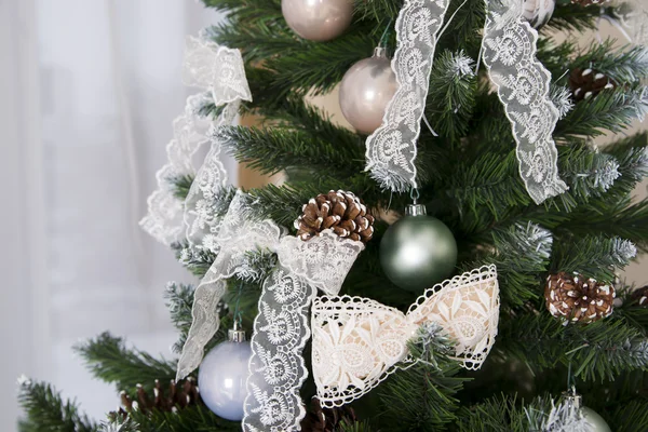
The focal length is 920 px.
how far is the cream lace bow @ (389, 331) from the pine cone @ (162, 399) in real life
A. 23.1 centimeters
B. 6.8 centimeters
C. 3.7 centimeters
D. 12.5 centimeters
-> A
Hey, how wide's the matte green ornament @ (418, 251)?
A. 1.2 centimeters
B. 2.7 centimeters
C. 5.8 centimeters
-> C
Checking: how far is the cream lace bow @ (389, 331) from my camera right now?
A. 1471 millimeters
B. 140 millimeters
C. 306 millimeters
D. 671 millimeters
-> D
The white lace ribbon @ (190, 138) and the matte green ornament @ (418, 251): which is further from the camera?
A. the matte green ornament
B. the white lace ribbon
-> B
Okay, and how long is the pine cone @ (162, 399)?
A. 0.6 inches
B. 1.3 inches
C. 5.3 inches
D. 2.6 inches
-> D
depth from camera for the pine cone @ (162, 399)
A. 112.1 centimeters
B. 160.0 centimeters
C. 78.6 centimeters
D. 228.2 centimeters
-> C
